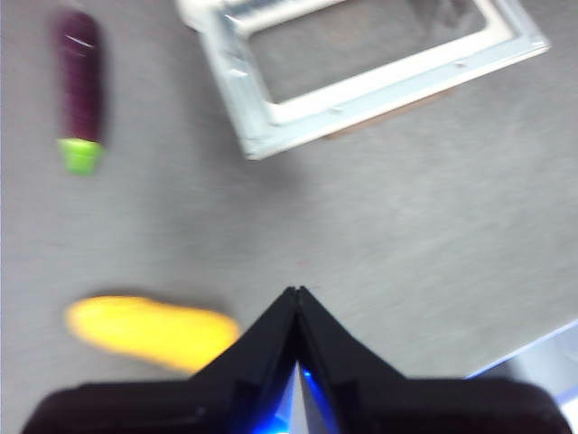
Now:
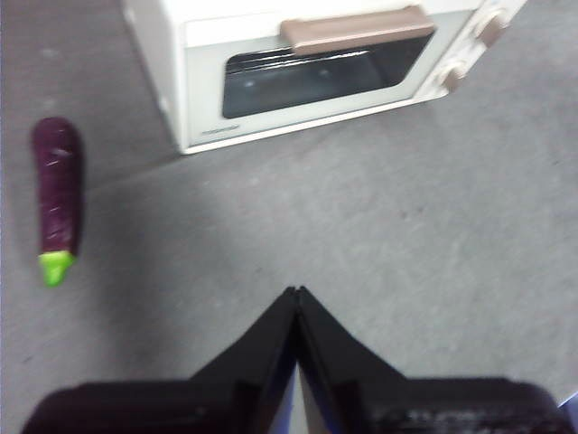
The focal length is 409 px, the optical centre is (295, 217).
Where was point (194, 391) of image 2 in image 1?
on the gripper
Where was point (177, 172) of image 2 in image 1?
[196, 56]
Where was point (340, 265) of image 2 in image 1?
[374, 142]
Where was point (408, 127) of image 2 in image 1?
out of view
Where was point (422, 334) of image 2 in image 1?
[470, 212]
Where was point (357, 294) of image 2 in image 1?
[393, 172]
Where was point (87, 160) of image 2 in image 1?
[108, 52]
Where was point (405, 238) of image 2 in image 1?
[455, 108]
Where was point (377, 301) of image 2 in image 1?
[417, 179]
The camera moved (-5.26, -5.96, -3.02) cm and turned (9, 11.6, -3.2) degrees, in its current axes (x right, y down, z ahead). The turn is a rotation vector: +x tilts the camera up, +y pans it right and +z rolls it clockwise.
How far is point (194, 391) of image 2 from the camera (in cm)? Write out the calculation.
Match in image 1: it moves with the camera, so can't triangulate
Estimated depth ≈ 5.6 cm
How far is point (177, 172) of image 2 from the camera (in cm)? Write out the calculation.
Match in image 1: (196, 56)
Lens distortion: small
Without the rotation = (196, 56) rotated by (-9, -11.6, 3.2) degrees = (118, 111)
Shift in y = 111 − 172 = -61 px
Pixels from centre = 111 − 217 = -106 px
Depth = (focal length × move down − pixels from centre × move ahead) / shift = (409 × (-5.96) − (-106) × (-3.02)) / (-61) = (-2437.64 − 320.12) / (-61) = -2757.76 / (-61) = 45.2 cm
